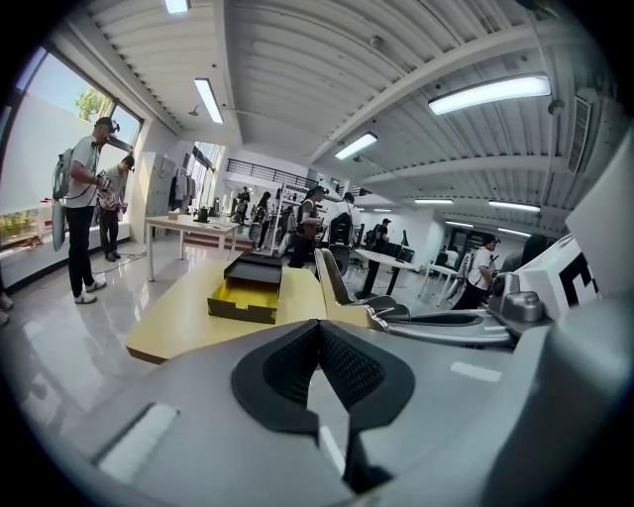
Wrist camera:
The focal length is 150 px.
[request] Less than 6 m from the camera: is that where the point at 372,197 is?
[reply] no
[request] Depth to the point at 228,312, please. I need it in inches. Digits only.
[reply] 42.9
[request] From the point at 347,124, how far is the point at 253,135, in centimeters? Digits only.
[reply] 633.0
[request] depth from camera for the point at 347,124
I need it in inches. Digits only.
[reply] 238.1
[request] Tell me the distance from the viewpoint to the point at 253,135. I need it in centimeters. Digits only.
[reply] 795.4
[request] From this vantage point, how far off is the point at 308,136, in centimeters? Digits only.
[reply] 779.1
